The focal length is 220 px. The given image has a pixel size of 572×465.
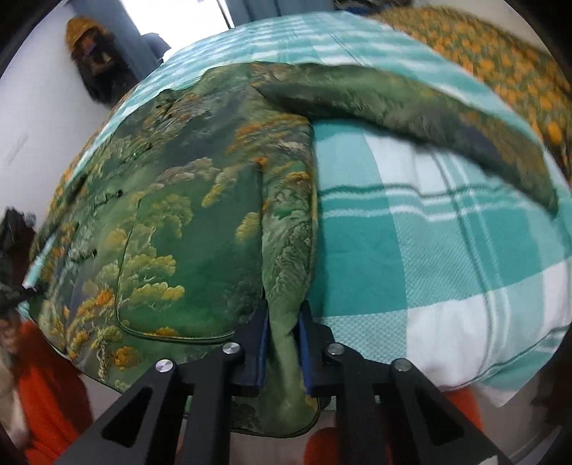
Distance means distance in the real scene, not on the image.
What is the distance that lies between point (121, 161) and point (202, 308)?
13.56 inches

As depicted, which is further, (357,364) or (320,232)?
(320,232)

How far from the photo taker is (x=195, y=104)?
297 mm

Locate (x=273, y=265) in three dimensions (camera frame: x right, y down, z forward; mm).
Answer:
(-5, 10, 120)

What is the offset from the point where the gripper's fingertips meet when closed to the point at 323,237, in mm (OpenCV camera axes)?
(29, -44, 27)

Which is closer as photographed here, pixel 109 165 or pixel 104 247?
pixel 104 247

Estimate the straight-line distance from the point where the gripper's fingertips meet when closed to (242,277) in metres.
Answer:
0.031

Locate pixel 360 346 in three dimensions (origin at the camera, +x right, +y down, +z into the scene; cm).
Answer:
(4.8, 6.1, 12.0)

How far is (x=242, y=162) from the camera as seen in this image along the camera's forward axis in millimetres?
184

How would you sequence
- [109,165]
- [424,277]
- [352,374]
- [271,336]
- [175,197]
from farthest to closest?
[109,165] > [175,197] > [424,277] > [271,336] > [352,374]

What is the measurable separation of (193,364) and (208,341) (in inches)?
2.15

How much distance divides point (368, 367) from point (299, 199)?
0.363ft

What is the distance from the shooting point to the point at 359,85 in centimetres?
20.4

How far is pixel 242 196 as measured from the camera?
0.163 m

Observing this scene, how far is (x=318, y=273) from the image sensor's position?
145 millimetres

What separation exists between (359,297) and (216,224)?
11.2 cm

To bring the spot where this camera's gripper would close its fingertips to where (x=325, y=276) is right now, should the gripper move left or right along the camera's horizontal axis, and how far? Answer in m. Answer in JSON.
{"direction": "right", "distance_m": 0.028}

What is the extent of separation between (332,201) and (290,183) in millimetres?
38

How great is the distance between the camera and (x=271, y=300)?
4.24 inches

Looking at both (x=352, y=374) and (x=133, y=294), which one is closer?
(x=352, y=374)

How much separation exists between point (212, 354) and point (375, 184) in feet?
0.550

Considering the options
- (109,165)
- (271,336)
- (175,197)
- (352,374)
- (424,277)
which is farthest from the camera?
(109,165)

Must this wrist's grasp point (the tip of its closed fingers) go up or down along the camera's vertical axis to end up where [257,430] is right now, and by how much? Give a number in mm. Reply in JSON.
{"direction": "down", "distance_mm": 57}

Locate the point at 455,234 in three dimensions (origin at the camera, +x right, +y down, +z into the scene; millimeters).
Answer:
(138, -11, 135)

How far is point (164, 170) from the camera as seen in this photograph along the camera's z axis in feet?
0.703

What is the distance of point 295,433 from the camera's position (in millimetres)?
79

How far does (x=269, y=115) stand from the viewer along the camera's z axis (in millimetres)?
217
